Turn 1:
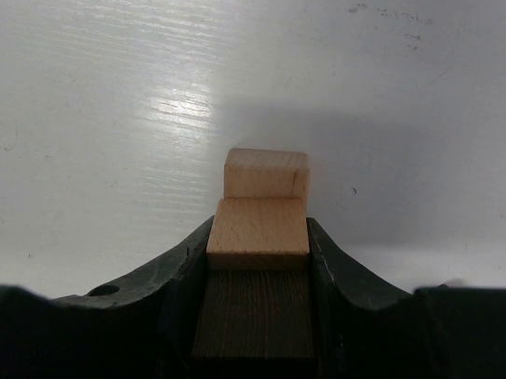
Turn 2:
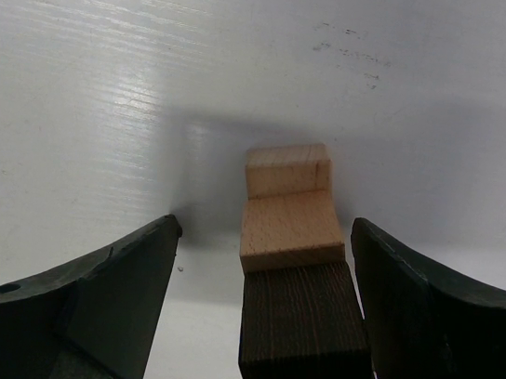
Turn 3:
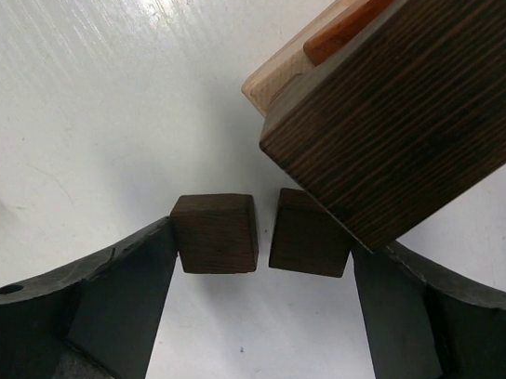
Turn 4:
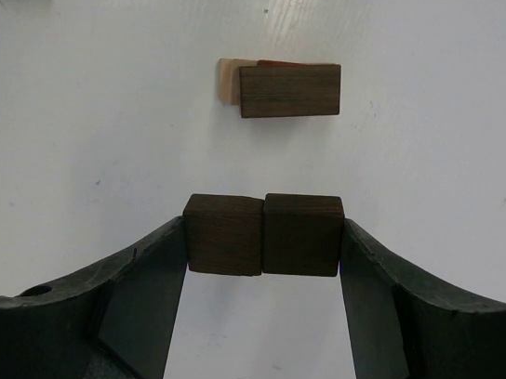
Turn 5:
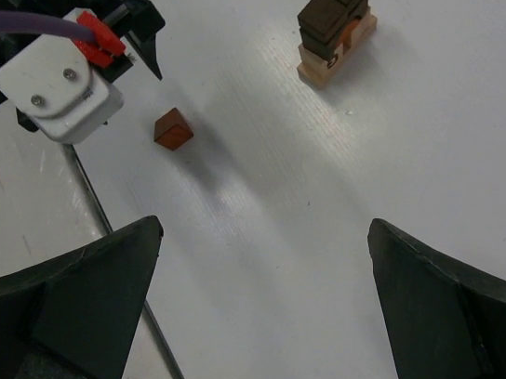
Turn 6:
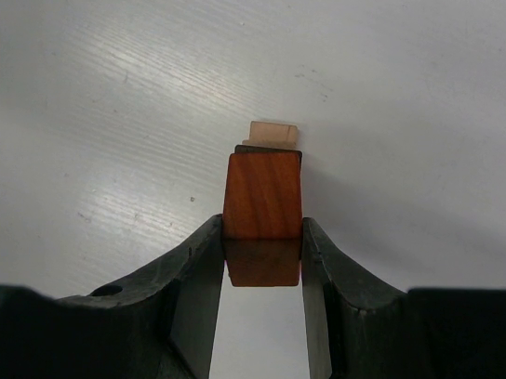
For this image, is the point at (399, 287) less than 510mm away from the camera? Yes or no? yes
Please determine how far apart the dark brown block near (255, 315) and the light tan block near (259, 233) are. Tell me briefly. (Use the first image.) The distance is about 28mm.
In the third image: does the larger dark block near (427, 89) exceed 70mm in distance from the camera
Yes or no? no
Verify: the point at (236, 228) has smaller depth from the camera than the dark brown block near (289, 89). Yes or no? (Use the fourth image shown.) yes
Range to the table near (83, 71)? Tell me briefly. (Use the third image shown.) The table near (83, 71) sits about 131mm away.
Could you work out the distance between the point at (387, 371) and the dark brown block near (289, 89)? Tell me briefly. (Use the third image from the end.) Around 163mm.
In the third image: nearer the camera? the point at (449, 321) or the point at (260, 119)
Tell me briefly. The point at (449, 321), it seems.
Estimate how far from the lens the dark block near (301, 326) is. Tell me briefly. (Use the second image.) About 87mm from the camera.
